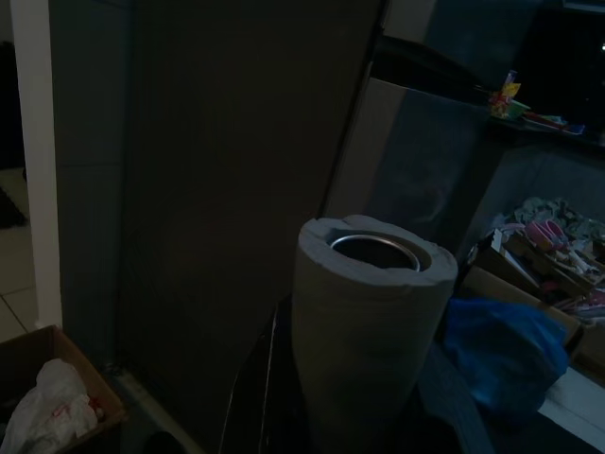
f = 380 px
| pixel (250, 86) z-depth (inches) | 20.1 |
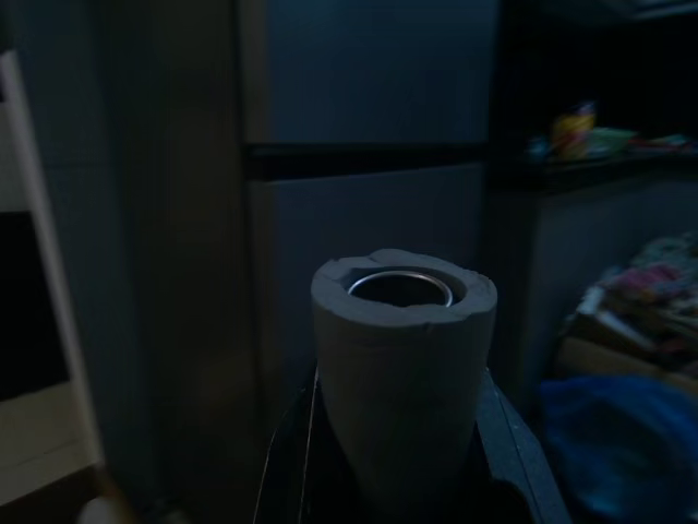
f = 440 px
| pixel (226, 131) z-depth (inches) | 19.6 |
